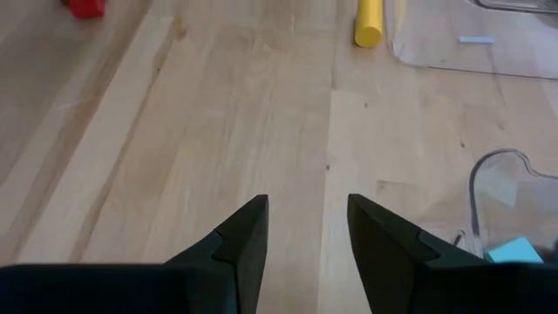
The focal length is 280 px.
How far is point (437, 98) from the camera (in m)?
0.302
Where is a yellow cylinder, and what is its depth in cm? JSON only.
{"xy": [369, 22], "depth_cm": 31.5}
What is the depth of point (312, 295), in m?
0.214
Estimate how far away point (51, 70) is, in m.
0.303
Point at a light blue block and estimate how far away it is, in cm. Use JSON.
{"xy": [516, 251], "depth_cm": 21.1}
